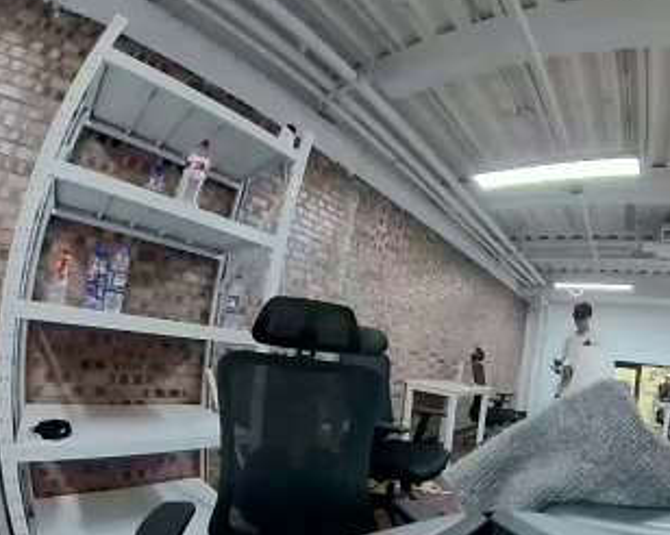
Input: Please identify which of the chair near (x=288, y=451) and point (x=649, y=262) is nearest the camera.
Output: Between the chair near (x=288, y=451) and point (x=649, y=262), the one more in the foreground is the chair near (x=288, y=451).
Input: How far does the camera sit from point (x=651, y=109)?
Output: The depth of point (x=651, y=109) is 5.5ft.
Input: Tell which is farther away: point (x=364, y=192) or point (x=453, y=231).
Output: As for point (x=364, y=192) and point (x=453, y=231), the farther away is point (x=453, y=231).
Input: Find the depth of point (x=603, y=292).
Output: Looking through the camera, point (x=603, y=292) is about 13.2ft away.
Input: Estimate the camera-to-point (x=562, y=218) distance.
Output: Along the camera's viewing axis, point (x=562, y=218) is 11.6ft out.
